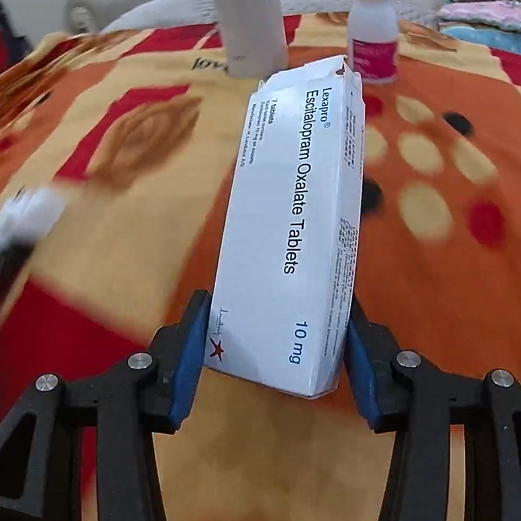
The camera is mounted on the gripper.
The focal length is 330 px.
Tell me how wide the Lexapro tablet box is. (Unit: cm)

4.7 centimeters.

